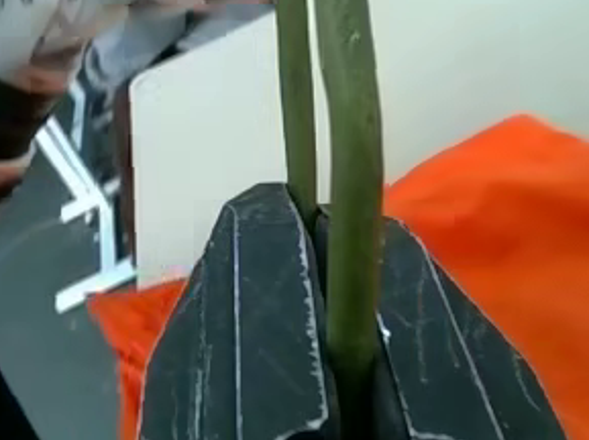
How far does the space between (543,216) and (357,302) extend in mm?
279

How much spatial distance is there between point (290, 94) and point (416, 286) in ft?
0.098

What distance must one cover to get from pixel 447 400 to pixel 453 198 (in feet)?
0.989

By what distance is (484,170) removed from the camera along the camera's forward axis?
364 mm

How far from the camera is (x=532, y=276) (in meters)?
0.320

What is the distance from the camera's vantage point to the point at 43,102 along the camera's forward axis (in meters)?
0.315

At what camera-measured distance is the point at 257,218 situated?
0.079 metres

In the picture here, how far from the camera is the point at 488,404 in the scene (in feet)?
0.208

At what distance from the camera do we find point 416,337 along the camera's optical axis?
0.222 feet

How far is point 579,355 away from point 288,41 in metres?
0.223

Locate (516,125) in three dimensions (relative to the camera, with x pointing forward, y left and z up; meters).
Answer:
(0.384, -0.105, 0.045)

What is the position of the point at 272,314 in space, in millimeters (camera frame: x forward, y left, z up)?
(67, 2, -8)

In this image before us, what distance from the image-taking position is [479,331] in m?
0.069

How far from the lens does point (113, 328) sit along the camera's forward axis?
385 millimetres

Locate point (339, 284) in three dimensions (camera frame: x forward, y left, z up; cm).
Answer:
(6.8, -0.4, -0.5)

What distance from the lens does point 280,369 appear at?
6.3 cm

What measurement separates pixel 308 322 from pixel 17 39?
0.828 feet
